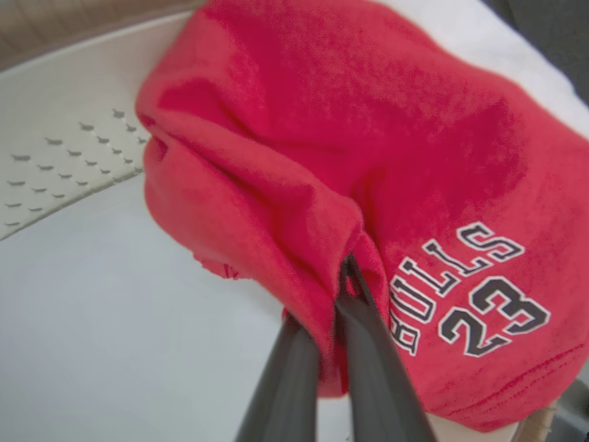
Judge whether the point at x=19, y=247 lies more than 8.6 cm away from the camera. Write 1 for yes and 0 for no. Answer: 1
